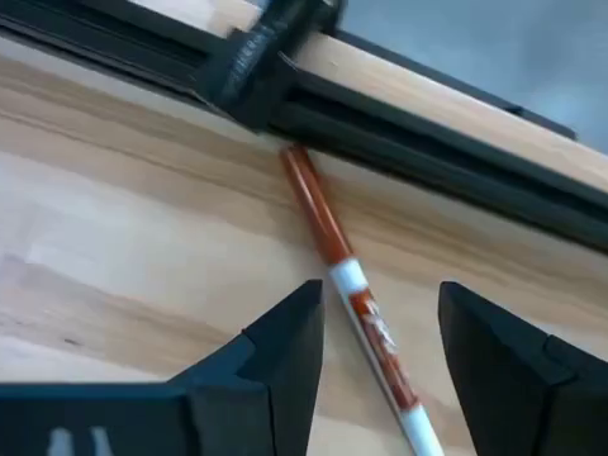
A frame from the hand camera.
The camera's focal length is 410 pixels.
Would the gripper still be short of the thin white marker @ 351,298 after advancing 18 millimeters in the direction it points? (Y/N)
Y
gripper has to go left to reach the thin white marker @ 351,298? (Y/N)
Y
